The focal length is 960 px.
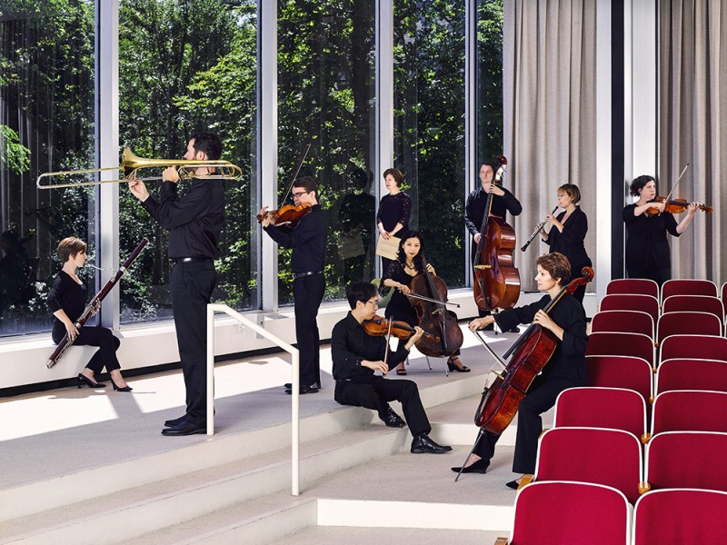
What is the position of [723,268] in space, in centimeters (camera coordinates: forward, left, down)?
(890, -332, -4)

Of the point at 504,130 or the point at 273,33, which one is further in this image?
the point at 504,130

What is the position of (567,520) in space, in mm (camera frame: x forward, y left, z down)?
(3031, -641, 778)

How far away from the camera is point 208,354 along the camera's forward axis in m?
4.61

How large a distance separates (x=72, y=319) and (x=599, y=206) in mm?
5103

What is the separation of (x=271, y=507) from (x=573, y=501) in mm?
1669

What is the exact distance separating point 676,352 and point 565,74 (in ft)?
16.4

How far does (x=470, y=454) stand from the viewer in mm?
4742

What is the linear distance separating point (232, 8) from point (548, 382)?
4.18 m

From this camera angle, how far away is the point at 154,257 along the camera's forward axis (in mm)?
6895

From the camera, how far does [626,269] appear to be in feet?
26.3

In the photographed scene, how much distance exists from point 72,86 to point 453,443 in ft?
11.0

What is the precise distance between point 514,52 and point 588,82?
32.0 inches

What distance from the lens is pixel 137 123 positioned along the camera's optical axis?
6719 millimetres

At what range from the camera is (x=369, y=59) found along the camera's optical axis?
28.6 ft

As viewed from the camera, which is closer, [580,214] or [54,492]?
[54,492]

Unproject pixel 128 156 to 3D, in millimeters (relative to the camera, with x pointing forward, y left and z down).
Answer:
(4418, 1076, -531)

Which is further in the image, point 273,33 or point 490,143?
point 490,143

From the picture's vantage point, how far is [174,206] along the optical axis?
462 cm

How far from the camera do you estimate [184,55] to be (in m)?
7.02

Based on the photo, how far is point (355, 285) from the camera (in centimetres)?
543

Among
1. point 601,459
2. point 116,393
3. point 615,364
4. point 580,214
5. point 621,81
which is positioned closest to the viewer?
point 601,459

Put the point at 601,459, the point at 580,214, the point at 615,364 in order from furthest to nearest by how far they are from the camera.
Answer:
the point at 580,214, the point at 615,364, the point at 601,459
